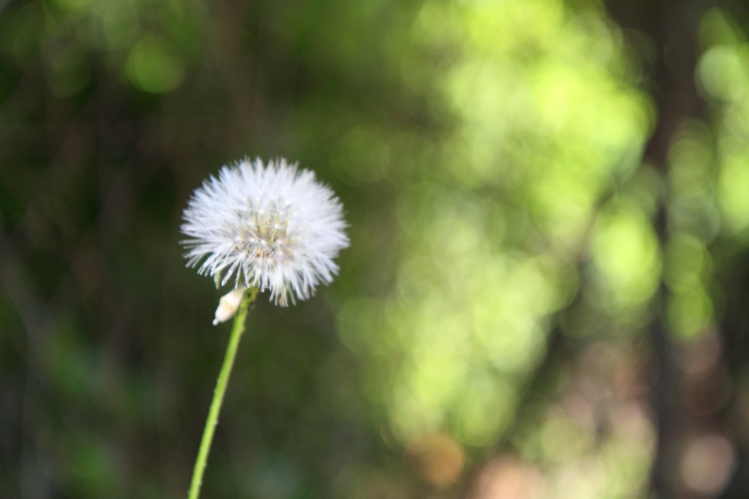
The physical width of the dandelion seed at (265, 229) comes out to 3.5 centimeters.
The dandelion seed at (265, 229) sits 19.3 centimeters from the camera.
